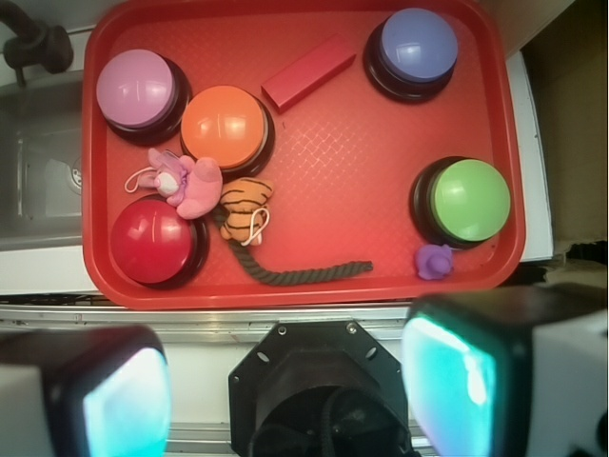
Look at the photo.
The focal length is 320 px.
The distance separating the dark-red block seen at [308, 72] and the point at [538, 220] is roughly 28 cm.
In the comparison between the orange-red tray seen at [305, 152] and the pink plush pig seen at [190, 183], the closer to the camera is the pink plush pig.
The striped tiger toy seen at [245, 205] is at a depth of 27 cm.
Seen from the camera, the dark-red block seen at [308, 72] lies at a depth of 30 cm.
The purple duck seen at [437, 261] and the pink plush pig seen at [190, 183] sit about 23 cm from each other.
The camera depth at the point at [22, 273] is 30 cm.
